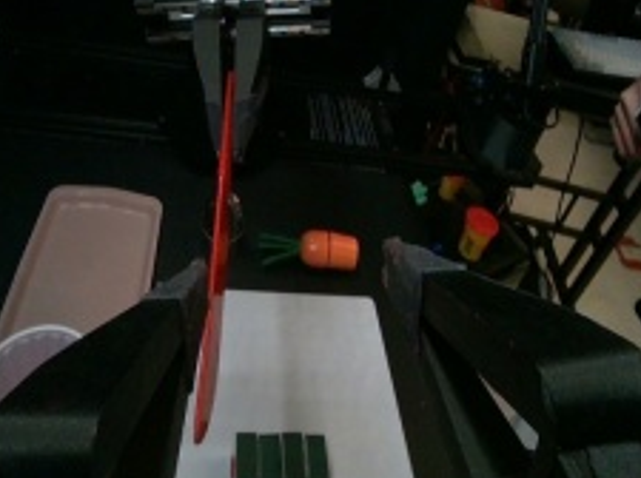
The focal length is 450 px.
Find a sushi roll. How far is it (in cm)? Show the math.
Location: (280, 465)
Opposite edges: (237, 469), (329, 469)
Apparent size = 329 - 237 = 92 px
Physical size ≈ 8.3 cm
Distance = focal length × physical size / apparent size = 450 × 8.3 / 92 = 40.6 cm
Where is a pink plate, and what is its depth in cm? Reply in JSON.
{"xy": [84, 277], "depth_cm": 50.9}
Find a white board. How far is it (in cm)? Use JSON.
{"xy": [320, 359], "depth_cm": 51.5}
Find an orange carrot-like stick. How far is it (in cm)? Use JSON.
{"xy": [320, 248], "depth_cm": 57.0}
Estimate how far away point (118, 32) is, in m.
0.728
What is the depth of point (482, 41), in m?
0.911
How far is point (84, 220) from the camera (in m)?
0.553
